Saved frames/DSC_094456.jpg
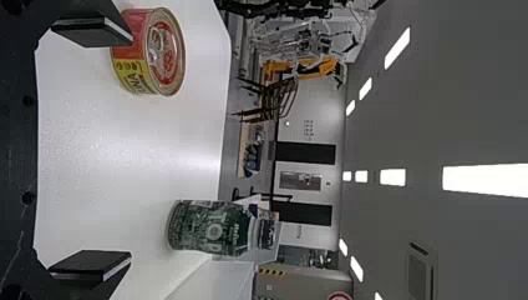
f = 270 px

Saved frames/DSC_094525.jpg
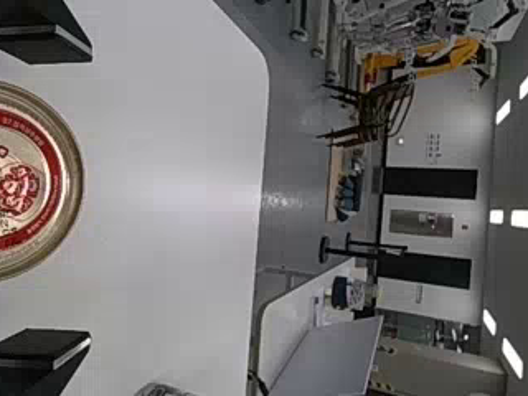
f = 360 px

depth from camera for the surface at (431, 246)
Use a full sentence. By my estimate, the surface at (431, 246) is 9.36 m from the camera.
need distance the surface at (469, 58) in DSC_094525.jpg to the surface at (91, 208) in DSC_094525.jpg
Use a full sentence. A straight line from the surface at (469, 58) in DSC_094525.jpg to the surface at (91, 208) in DSC_094525.jpg would be 6.81 m long.
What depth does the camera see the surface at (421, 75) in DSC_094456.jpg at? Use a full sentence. The surface at (421, 75) in DSC_094456.jpg appears at a camera distance of 4.19 m.
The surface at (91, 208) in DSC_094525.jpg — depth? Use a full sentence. The distance from the camera to the surface at (91, 208) in DSC_094525.jpg comes out to 0.22 m.
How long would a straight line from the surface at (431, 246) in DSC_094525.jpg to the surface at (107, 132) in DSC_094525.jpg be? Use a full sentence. The surface at (431, 246) in DSC_094525.jpg and the surface at (107, 132) in DSC_094525.jpg sit about 10.27 m from each other.
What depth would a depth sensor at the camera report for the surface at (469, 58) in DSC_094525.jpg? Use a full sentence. The surface at (469, 58) in DSC_094525.jpg sits 5.67 m from the camera.
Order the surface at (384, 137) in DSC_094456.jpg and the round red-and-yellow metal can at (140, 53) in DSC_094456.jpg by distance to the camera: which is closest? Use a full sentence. Of the surface at (384, 137) in DSC_094456.jpg and the round red-and-yellow metal can at (140, 53) in DSC_094456.jpg, the camera is closer to the round red-and-yellow metal can at (140, 53) in DSC_094456.jpg.
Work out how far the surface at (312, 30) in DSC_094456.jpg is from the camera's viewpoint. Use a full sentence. In camera coordinates, the surface at (312, 30) in DSC_094456.jpg has a depth of 3.57 m.
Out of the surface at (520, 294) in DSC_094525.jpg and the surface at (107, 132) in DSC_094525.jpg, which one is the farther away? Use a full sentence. Of the surface at (520, 294) in DSC_094525.jpg and the surface at (107, 132) in DSC_094525.jpg, the one sitting further away is the surface at (520, 294) in DSC_094525.jpg.
